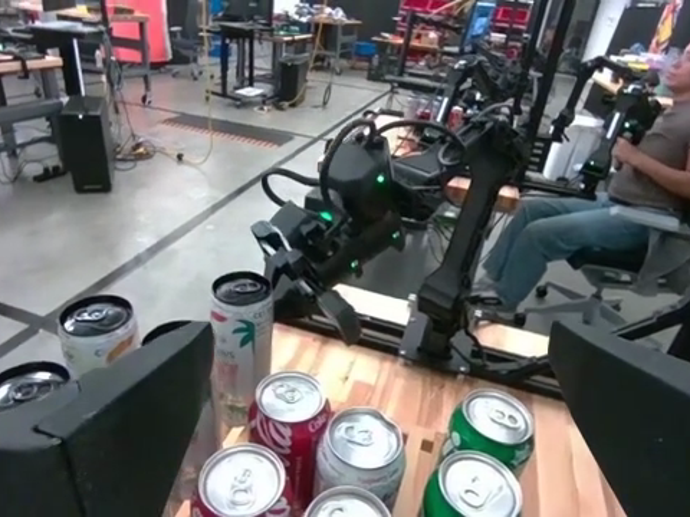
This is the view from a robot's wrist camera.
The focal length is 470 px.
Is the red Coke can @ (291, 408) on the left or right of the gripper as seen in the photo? Left for the red Coke can @ (291, 408).
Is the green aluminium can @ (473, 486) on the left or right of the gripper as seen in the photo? Right for the green aluminium can @ (473, 486).
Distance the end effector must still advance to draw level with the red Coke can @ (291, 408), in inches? 7.7 in or so.
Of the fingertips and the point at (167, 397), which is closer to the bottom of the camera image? The point at (167, 397) is closer to the bottom edge than the fingertips.
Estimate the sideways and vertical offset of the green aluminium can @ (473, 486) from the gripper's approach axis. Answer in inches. Shift 3.0 in to the right and 7.4 in down.
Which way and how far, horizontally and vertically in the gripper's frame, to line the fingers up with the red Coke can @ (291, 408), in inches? The sideways and vertical offset from the gripper's axis to the red Coke can @ (291, 408) is 2.0 in to the left and 6.6 in down.
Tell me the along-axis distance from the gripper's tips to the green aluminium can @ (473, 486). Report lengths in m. I'd say 0.142 m.
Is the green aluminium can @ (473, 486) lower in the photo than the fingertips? Yes.
